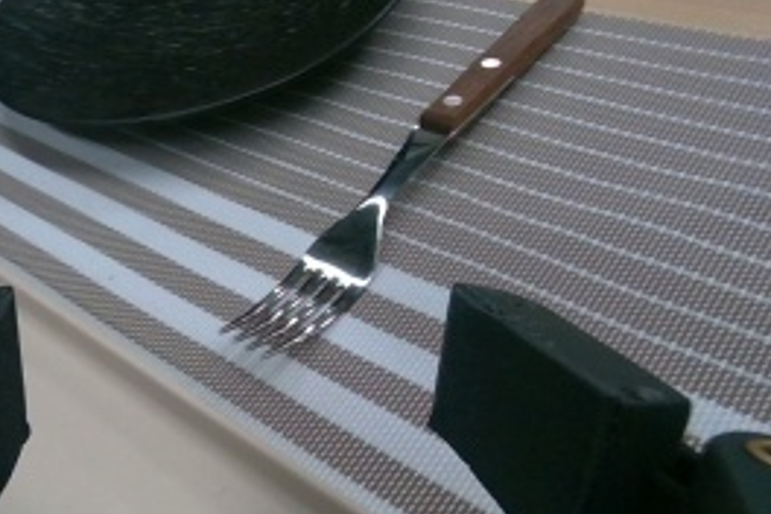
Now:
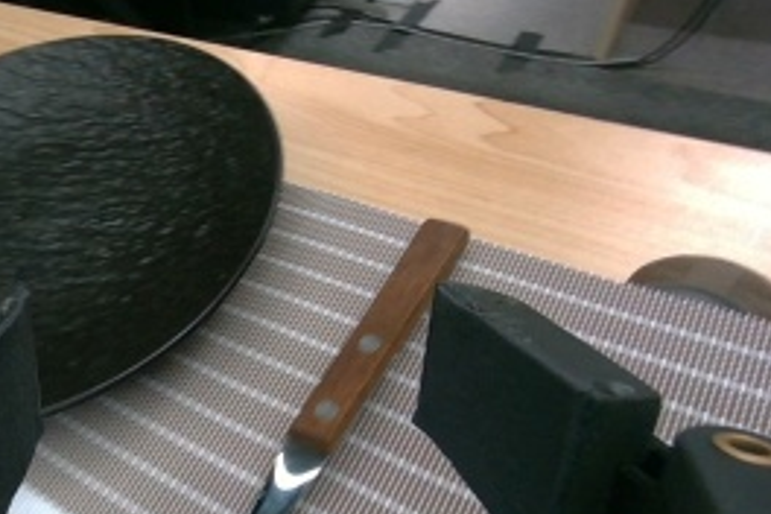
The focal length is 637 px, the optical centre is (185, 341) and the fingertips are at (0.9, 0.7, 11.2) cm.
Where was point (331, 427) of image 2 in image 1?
[455, 114]
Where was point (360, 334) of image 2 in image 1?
[485, 57]
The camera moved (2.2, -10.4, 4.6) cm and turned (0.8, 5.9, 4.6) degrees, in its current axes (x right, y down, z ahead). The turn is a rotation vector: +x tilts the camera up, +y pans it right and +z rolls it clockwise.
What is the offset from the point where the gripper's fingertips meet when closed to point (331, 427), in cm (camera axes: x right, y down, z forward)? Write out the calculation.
Same point in image 1: (455, 114)
Lens distortion: small
With the camera's turn undone = (455, 114) rotated by (-0.8, -5.9, -4.6) degrees = (362, 114)
Parallax in y = 114 − 427 = -313 px
Pixels from centre = 114 − 341 = -227 px
Depth = (focal length × move down − pixels from centre × move ahead) / parallax = (637 × (-10.4) − (-227) × 4.6) / (-313) = (-6624.8 − (-1044.2)) / (-313) = -5580.6 / (-313) = 17.8 cm
Right of the camera = (x − centre x) × depth / focal length = (331 − 185) × 17.8 / 637 = 4.1 cm
Down from the camera = (y − centre y) × depth / focal length = (427 − 341) × 17.8 / 637 = 2.4 cm
From the fingertips = (right, down, depth) − fingertips = (4.1, 2.4, 17.8) − (0.9, 0.7, 11.2) = (3.2, 1.7, 6.6) cm
Is that point where the fingertips would close? no
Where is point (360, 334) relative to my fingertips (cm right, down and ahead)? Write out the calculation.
Same point in image 1: (485, 57)
Lens distortion: small
With the camera's turn undone = (485, 57) rotated by (-0.8, -5.9, -4.6) degrees = (385, 59)
Parallax in y = 59 − 334 = -275 px
Pixels from centre = 59 − 341 = -282 px
Depth = (focal length × move down − pixels from centre × move ahead) / parallax = (637 × (-10.4) − (-282) × 4.6) / (-275) = (-6624.8 − (-1297.2)) / (-275) = -5327.6 / (-275) = 19.4 cm
Right of the camera = (x − centre x) × depth / focal length = (360 − 185) × 19.4 / 637 = 5.3 cm
Down from the camera = (y − centre y) × depth / focal length = (334 − 341) × 19.4 / 637 = -0.2 cm
From the fingertips = (right, down, depth) − fingertips = (5.3, -0.2, 19.4) − (0.9, 0.7, 11.2) = (4.4, -0.9, 8.2) cm
Is that point where the fingertips would close? no
